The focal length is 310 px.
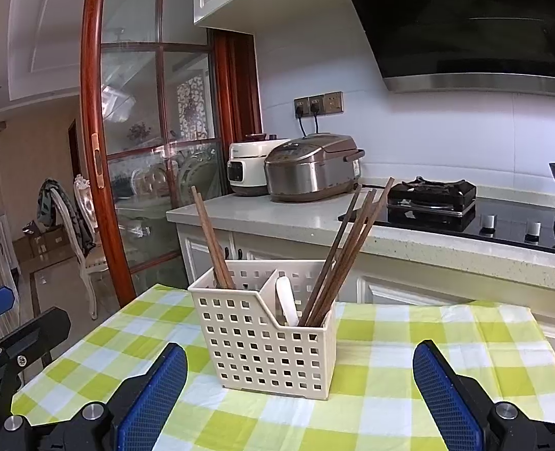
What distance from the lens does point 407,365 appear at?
359mm

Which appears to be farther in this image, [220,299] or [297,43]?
[297,43]

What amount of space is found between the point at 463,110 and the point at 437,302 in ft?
2.376

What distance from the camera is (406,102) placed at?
103.6 centimetres

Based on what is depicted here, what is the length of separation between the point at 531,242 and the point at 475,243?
12.4cm

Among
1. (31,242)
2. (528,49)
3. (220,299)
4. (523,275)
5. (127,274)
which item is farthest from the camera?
(31,242)

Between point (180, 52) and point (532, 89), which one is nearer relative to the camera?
point (532, 89)

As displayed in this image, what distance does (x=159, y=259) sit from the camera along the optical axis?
1396 millimetres

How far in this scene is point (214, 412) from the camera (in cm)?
32.0

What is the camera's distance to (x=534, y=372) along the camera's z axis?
27.5cm

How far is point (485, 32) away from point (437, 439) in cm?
96.9

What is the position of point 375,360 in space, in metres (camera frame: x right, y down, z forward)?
(0.131, 0.180, 0.379)

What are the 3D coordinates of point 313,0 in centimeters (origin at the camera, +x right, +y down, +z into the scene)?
(12.6, -93.9, 105.6)

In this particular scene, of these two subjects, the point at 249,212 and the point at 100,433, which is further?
the point at 249,212

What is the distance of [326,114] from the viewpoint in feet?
4.247

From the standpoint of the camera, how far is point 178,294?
66.6cm

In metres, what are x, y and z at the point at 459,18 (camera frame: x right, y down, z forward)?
(0.494, -0.617, 0.646)

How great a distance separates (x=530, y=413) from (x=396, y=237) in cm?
40.3

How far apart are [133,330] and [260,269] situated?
1.054 ft

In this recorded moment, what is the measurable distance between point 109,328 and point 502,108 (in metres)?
1.250

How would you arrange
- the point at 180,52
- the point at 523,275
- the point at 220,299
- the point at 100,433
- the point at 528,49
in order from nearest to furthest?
the point at 100,433, the point at 220,299, the point at 523,275, the point at 528,49, the point at 180,52

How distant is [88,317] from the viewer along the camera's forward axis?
214.1 cm

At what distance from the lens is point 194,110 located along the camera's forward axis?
4.780ft
